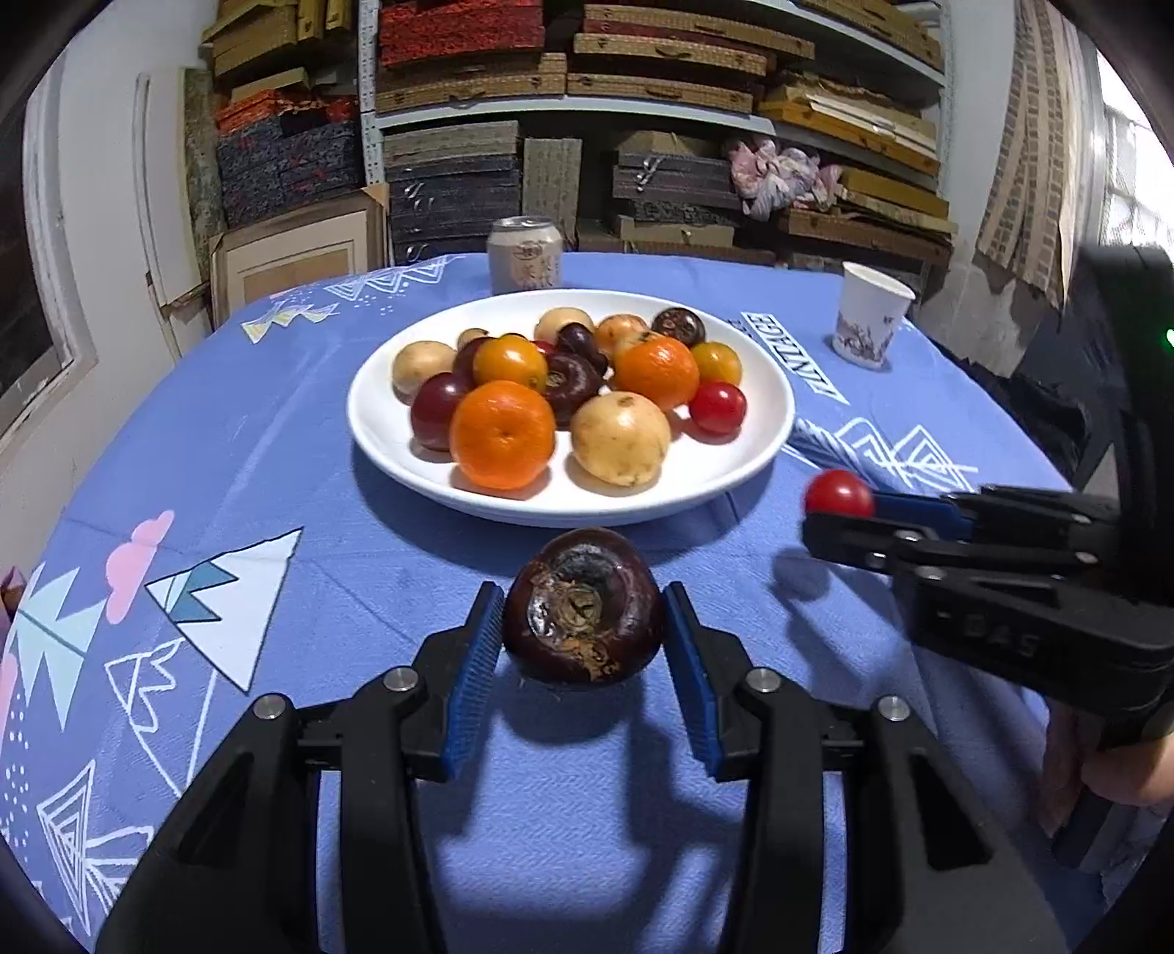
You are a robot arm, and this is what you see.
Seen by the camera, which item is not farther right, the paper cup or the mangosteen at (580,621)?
the mangosteen
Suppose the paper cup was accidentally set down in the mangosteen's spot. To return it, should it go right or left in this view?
right
